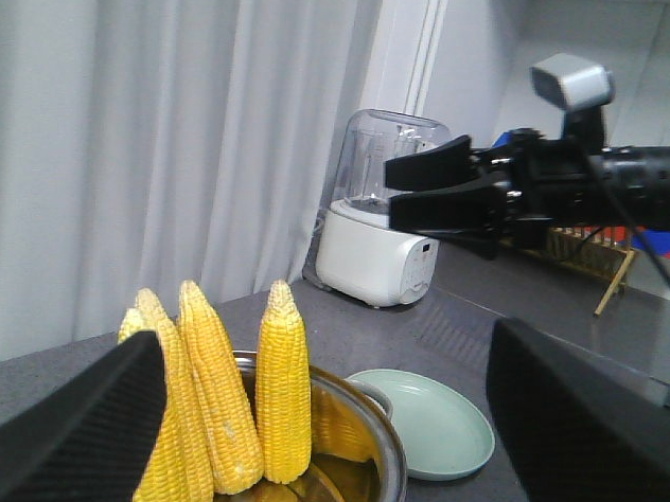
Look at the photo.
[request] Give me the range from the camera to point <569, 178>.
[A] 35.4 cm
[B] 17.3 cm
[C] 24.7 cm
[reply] [A]
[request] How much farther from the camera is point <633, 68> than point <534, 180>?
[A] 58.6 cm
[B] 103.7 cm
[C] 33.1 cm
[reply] [B]
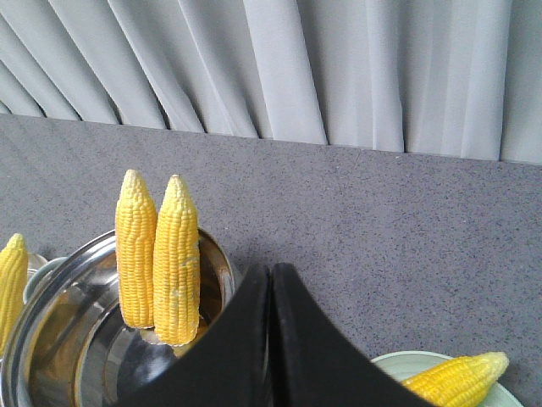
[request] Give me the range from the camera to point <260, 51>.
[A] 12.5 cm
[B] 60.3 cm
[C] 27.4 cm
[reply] [B]
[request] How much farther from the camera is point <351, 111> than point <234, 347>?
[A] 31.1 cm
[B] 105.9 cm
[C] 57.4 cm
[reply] [C]
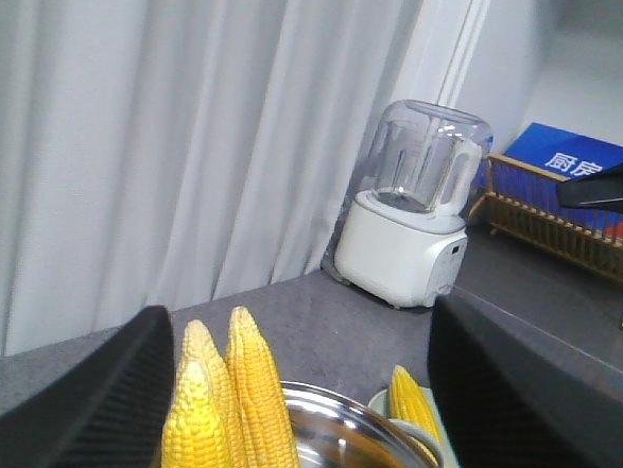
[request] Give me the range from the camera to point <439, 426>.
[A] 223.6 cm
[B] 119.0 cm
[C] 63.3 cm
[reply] [C]
